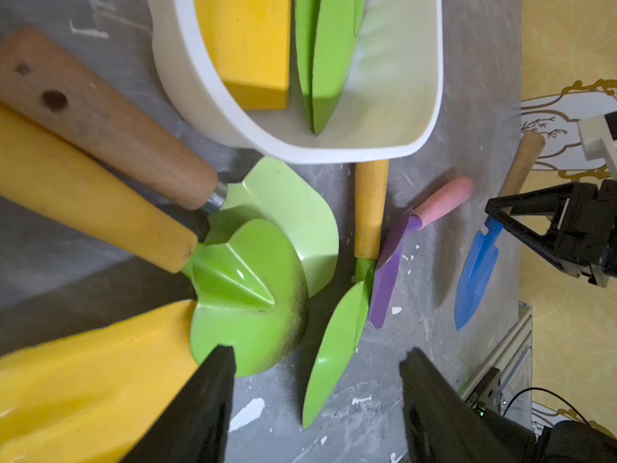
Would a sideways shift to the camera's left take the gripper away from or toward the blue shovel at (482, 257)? Away from
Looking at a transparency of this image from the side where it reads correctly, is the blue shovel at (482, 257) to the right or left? Right
